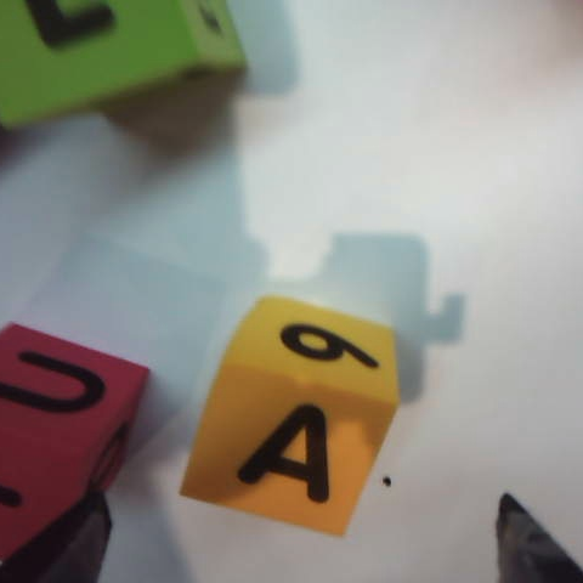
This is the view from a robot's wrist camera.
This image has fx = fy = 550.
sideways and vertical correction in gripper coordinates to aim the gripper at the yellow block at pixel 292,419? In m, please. 0.008m to the left / 0.025m down
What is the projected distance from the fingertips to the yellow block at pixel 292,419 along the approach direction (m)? 0.051m
